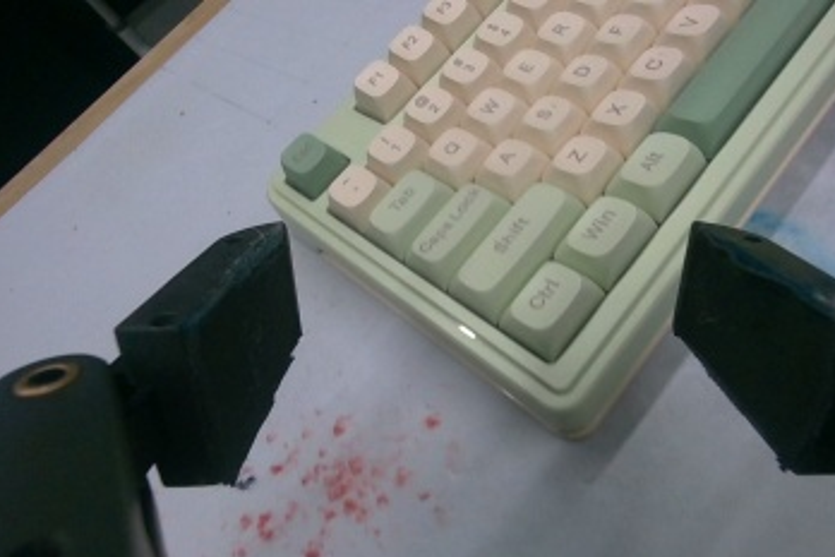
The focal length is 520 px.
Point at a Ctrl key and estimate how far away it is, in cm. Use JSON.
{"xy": [557, 301], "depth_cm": 12.7}
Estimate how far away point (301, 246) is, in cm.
21.4
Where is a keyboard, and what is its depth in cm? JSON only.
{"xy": [555, 126], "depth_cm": 15.4}
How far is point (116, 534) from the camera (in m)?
0.048
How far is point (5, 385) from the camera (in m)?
0.067
